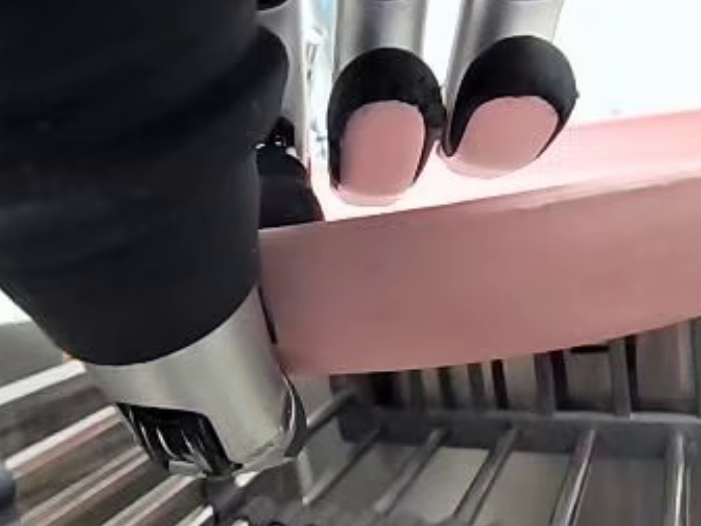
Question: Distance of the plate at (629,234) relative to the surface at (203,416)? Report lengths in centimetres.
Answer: Just about 5.9 centimetres.

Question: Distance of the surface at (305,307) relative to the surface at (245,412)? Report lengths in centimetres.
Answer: Just about 1.7 centimetres.

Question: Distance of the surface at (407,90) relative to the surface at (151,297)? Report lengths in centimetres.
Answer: Just about 7.4 centimetres.

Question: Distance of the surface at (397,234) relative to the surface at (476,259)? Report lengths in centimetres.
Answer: Just about 1.1 centimetres.

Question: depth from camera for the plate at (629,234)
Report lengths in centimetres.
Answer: Around 8.4 centimetres.

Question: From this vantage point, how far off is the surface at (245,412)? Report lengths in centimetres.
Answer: 8.4 centimetres.

